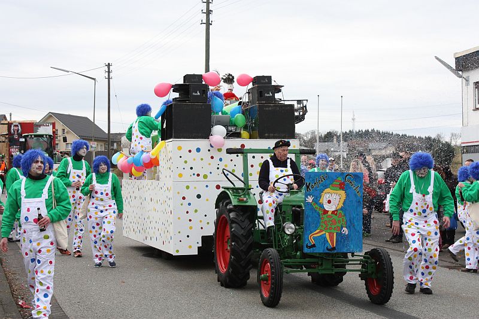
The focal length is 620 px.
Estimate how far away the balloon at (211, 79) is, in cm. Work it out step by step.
Edges: (202, 78), (220, 78)
Actual size: about 32.8 cm
Apparent size = 220 - 202 = 18 px
Distance = focal length * actual size / apparent size = 620 * 32.8 / 18 = 1129.8 cm
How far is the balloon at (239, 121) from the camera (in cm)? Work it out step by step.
Edges: (239, 113), (239, 128)
Actual size: about 26.4 cm
Apparent size = 128 - 113 = 15 px
Distance = focal length * actual size / apparent size = 620 * 26.4 / 15 = 1091.2 cm
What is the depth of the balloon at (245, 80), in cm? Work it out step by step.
Edges: (236, 80), (252, 80)
Actual size: about 31.5 cm
Apparent size = 252 - 236 = 16 px
Distance = focal length * actual size / apparent size = 620 * 31.5 / 16 = 1220.6 cm
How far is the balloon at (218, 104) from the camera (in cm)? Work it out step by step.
Edges: (216, 96), (216, 113)
Actual size: about 32.2 cm
Apparent size = 113 - 96 = 17 px
Distance = focal length * actual size / apparent size = 620 * 32.2 / 17 = 1174.4 cm
